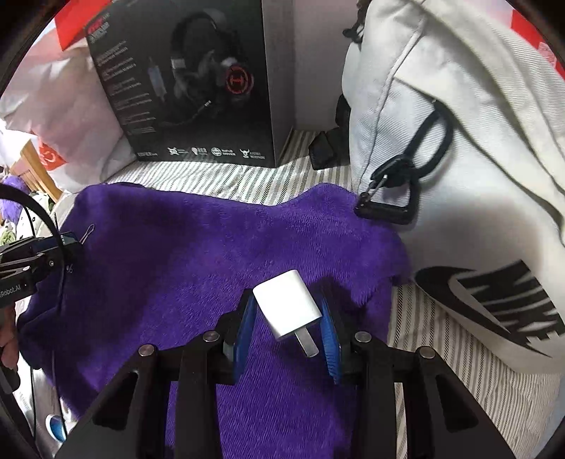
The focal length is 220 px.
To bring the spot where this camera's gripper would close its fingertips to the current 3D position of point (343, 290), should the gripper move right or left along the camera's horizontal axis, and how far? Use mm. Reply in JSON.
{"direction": "right", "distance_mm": 34}

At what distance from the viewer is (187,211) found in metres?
0.155

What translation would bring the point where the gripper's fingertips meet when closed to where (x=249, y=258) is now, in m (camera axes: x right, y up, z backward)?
(-0.028, 0.023, -0.025)

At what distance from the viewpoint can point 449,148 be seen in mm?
68

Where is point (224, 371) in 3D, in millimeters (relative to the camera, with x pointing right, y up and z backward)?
(-22, -46, -64)

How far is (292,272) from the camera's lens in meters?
0.122

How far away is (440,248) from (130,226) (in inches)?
9.90

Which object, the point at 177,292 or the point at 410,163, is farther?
the point at 177,292

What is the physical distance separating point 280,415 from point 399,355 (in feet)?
0.283

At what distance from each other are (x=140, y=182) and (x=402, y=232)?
0.942ft

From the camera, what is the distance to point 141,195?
16.0 cm

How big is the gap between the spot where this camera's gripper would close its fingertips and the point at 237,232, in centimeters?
5.9

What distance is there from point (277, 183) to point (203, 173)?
0.086m

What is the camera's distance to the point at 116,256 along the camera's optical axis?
0.164 m

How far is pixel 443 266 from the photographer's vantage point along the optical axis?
9.9 cm

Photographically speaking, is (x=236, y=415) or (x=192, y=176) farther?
(x=192, y=176)

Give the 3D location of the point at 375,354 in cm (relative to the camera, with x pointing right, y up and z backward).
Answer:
(3.2, -4.1, -6.6)

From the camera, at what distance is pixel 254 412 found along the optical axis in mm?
103

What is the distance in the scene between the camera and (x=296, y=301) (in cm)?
11.2

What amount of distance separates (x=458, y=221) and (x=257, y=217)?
118 millimetres

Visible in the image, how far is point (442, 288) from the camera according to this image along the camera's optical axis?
0.108 metres

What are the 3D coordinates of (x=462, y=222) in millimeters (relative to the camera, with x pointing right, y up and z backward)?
(81, 8, -76)

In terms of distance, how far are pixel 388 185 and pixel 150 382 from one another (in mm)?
123

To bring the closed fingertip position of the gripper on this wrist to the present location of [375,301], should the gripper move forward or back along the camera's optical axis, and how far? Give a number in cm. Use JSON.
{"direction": "back", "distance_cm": 2.0}

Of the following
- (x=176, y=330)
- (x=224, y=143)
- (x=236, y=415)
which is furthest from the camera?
(x=224, y=143)

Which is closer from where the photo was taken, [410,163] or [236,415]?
[410,163]

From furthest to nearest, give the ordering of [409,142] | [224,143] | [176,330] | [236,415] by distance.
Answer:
[224,143] > [176,330] > [236,415] > [409,142]
